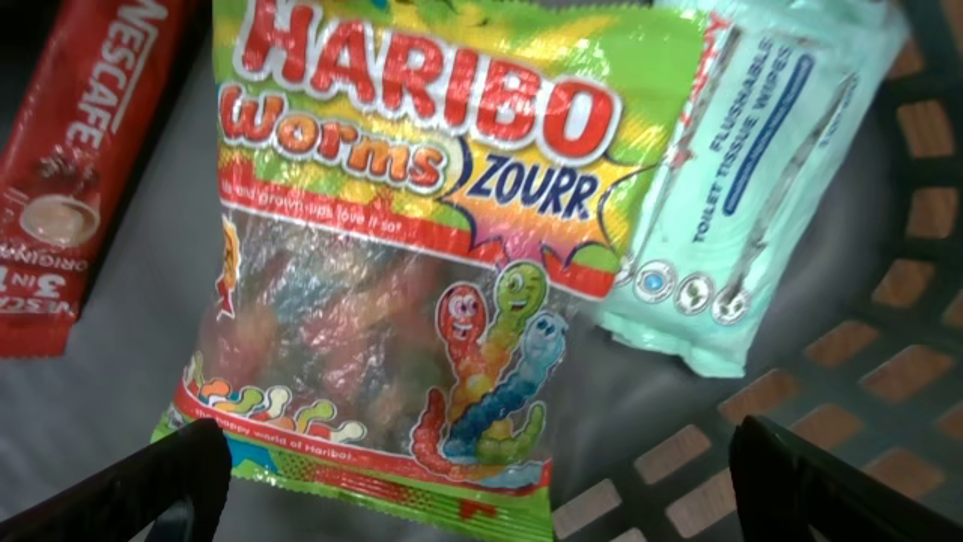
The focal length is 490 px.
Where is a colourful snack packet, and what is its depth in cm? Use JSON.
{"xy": [446, 128], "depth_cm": 13.9}
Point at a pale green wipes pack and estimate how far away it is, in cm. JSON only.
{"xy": [798, 59], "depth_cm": 13.9}
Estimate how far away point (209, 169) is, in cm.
16.4
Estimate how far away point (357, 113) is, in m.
0.138
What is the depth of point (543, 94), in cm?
13.7
